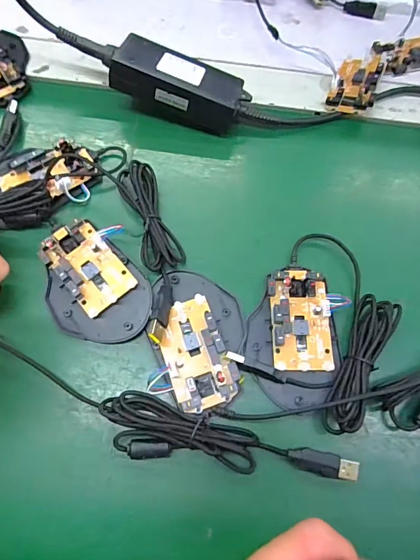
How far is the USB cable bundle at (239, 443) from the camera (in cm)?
26.9
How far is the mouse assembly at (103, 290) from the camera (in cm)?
30.7
